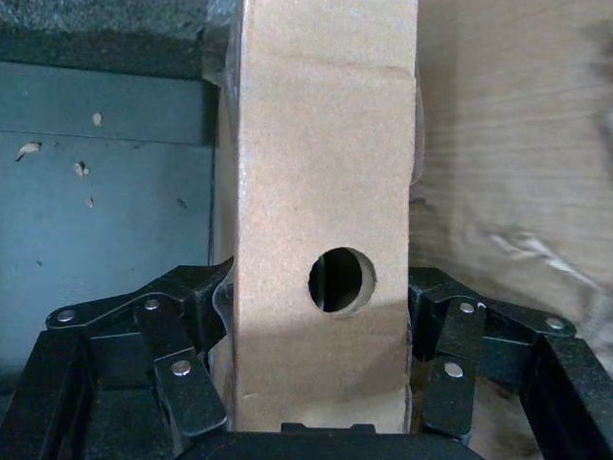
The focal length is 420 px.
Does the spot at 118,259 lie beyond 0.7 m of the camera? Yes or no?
No.
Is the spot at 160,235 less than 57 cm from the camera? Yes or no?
Yes.
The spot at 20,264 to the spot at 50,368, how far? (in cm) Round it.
Roughly 23 cm.
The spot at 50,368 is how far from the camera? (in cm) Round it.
Its depth is about 8 cm.
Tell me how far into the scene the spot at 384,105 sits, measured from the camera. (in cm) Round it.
12 cm from the camera.
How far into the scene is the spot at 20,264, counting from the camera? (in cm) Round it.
Close to 26 cm.
